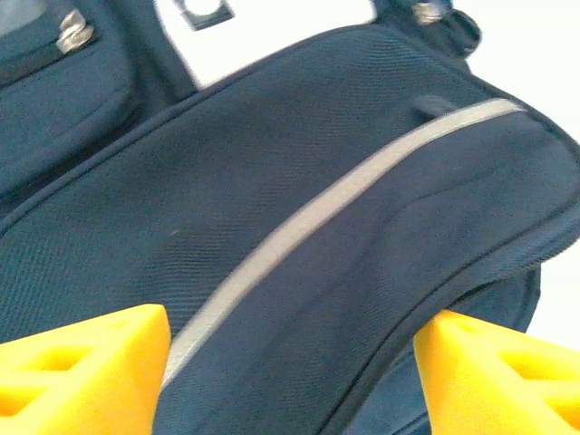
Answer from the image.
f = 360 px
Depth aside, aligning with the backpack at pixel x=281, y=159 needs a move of 0.6 cm to the left and 2.2 cm up.
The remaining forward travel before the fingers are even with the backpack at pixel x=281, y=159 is 9.5 cm.
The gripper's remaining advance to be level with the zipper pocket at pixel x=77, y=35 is 12.3 cm.
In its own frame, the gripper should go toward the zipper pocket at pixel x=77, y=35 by 10.6 cm to the left and 7.6 cm up.
